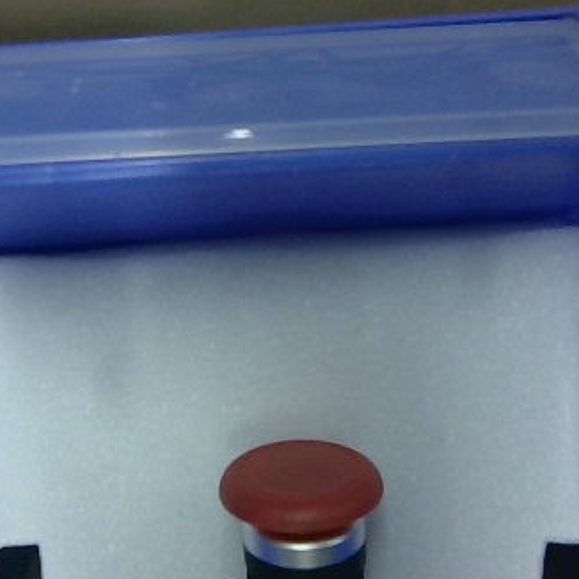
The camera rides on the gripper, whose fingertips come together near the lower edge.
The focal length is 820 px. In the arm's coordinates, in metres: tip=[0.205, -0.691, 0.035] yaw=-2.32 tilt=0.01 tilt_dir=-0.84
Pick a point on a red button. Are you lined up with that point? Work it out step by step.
Red button: pixel (295, 489)
Going straight down, the gripper lands at: (293, 523)
Error right in the picture ≈ 0.001 m
Error up in the picture ≈ 0.005 m
Picture right, in the arm's axes = (cos(yaw), sin(yaw)) = (cos(-2.32), sin(-2.32)) = (-0.681, -0.732)
Picture up, in the arm's axes = (-sin(yaw), cos(yaw)) = (0.732, -0.681)
Move = error right × picture right + error up × picture up = 0.001 × (-0.681, -0.732) + 0.005 × (0.732, -0.681) = (0.003, -0.004) m
Goal = tip + move = (0.205, -0.691) + (0.003, -0.004) = (0.208, -0.695) m
Length of the move = √(0.003² + (-0.004)²) = 0.005 m
Lined up (within 0.02 m)? 0.005 < 0.02, so yes
